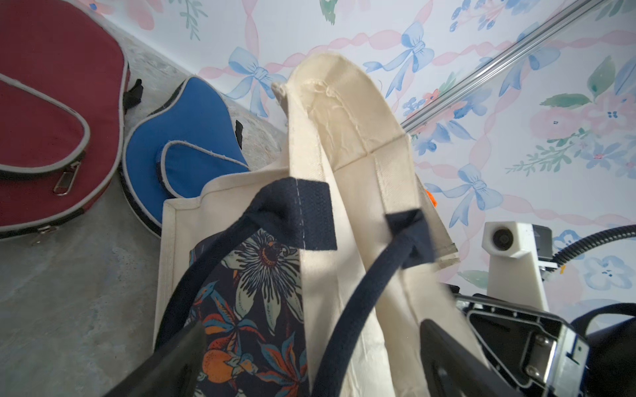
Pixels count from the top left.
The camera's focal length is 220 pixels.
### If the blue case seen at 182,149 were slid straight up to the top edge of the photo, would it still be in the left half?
yes

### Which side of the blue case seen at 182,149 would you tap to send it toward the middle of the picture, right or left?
left

